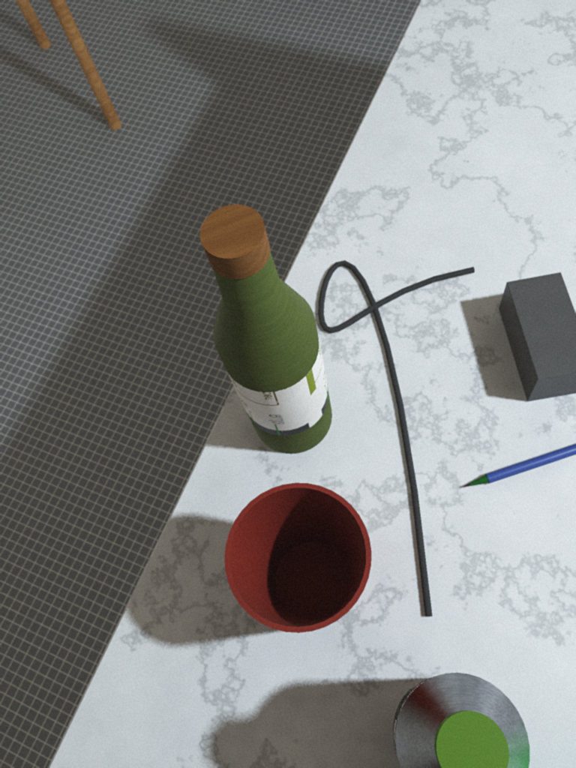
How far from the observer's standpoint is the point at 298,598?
0.47 meters

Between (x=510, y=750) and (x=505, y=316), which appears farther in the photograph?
(x=505, y=316)

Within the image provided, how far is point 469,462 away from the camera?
1.619 ft

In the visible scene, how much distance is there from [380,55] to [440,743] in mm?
1661

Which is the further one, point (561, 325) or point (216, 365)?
point (216, 365)

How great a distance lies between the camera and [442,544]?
47.3 centimetres

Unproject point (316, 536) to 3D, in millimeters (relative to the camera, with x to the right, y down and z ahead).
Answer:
(20, 104, 470)

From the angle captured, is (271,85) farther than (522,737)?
Yes

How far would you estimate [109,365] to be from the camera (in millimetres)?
1402

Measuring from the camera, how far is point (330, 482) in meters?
0.50

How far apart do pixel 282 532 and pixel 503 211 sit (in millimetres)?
327

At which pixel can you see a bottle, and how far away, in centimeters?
(265, 334), 36.7 centimeters

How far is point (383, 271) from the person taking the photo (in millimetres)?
567

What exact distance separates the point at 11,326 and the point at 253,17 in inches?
39.32

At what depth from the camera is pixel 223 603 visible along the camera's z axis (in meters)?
0.47

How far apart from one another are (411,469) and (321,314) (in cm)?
14.5

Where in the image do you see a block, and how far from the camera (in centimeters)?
(541, 334), 48.4 centimeters

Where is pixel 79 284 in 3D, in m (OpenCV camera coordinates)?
(-0.450, -0.214, 1.494)

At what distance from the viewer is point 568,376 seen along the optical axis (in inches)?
18.65
